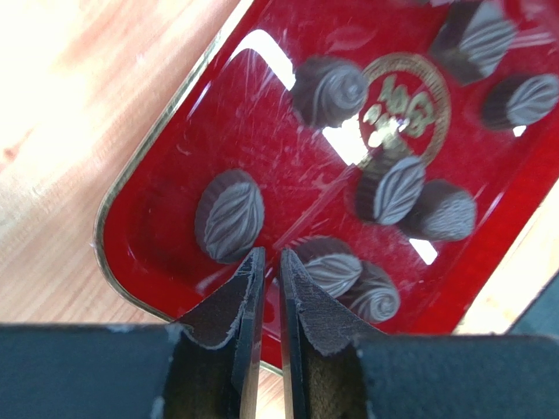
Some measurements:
Prompt: How wide is the chocolate at (229,223), so I know how far to open the claw (cm)?
Response: about 2.6 centimeters

Prompt: I'd like to know the distance between the chocolate at (229,223) and the red tray at (229,127). Use cm.
Response: about 3.7 centimeters

Prompt: How far away does the chocolate at (229,223) sit from the point where this was shot (cm)?
Response: about 14.2 centimeters

